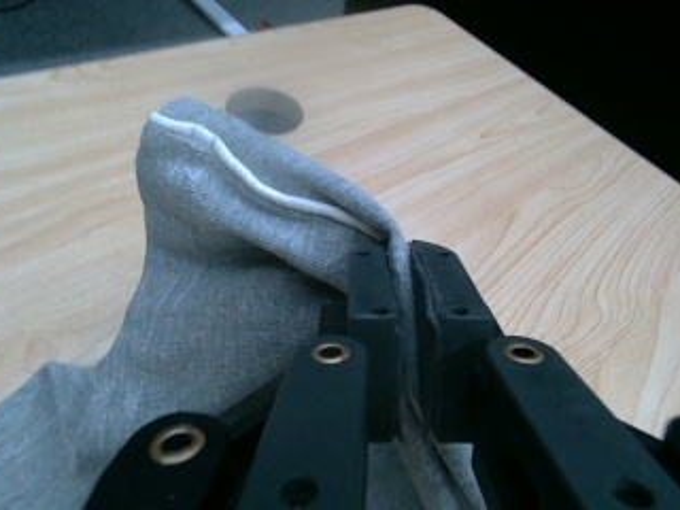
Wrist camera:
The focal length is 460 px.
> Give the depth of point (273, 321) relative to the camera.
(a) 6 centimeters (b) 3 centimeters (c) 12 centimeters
c
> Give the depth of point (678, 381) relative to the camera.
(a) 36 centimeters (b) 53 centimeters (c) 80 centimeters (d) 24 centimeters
d
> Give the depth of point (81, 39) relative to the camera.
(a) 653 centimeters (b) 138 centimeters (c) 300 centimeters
b
